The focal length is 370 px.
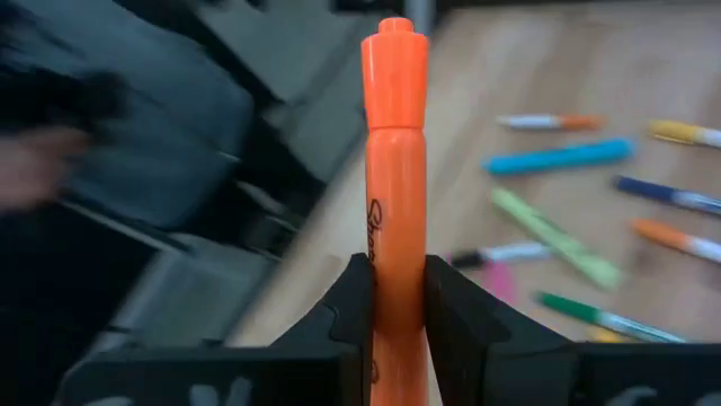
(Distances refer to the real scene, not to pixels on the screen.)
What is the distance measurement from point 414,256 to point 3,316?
192.6 cm

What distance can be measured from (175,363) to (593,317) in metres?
0.308

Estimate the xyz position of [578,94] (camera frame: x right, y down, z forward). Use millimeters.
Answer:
(222, -114, 372)

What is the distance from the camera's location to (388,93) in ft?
0.306

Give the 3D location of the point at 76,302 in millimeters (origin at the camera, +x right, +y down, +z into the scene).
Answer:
(-1201, 411, 1518)

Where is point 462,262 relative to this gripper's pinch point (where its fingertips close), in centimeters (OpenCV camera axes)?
(8.4, 3.6, 23.6)

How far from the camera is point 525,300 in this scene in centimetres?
30.4

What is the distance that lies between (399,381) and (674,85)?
0.392 meters

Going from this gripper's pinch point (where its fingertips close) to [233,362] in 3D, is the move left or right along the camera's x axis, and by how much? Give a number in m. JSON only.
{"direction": "left", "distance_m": 0.023}

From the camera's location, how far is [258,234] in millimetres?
437

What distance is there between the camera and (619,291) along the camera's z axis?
27.4cm

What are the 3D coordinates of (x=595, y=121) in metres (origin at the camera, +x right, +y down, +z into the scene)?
(0.223, -0.080, 0.345)

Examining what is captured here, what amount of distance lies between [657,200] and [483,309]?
0.307 m

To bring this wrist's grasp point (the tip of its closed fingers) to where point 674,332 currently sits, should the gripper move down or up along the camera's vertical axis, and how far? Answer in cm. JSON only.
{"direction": "down", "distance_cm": 6.9}

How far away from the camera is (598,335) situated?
0.262 m

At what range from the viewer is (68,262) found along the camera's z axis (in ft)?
4.772

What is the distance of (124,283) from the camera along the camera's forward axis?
5.304ft

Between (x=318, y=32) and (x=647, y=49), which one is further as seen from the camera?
(x=318, y=32)

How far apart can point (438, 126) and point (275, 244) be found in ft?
0.804

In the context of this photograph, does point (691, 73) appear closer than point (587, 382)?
No

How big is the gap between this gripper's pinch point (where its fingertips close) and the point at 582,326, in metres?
0.240

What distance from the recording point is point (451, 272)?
0.303 ft

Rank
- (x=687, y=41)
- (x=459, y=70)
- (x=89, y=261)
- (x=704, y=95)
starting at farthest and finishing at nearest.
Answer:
(x=89, y=261), (x=459, y=70), (x=687, y=41), (x=704, y=95)

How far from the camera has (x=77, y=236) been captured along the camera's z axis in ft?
4.758

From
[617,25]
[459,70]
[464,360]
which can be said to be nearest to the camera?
[464,360]

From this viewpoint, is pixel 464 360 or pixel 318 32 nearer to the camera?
pixel 464 360

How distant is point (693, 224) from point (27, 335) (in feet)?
6.684
